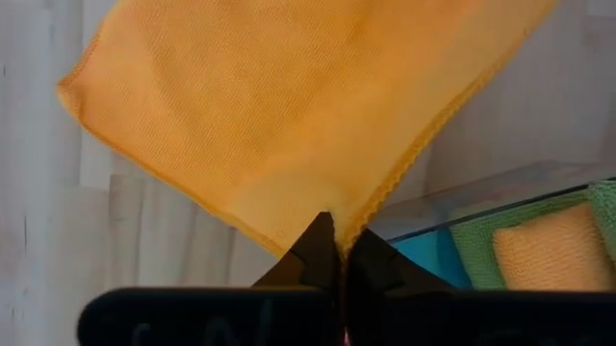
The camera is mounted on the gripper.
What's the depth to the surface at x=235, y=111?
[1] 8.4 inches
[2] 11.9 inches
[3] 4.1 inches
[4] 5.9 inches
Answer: 1
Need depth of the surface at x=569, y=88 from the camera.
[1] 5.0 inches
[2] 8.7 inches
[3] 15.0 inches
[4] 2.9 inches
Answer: 2
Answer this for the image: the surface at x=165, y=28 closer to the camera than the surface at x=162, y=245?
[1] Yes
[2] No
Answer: 1
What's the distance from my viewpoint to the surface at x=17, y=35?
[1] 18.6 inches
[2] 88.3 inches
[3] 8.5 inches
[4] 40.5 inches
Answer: 3
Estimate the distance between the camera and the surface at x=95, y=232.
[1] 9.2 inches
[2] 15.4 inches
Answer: 1
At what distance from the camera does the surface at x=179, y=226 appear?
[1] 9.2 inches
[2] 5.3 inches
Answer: 1
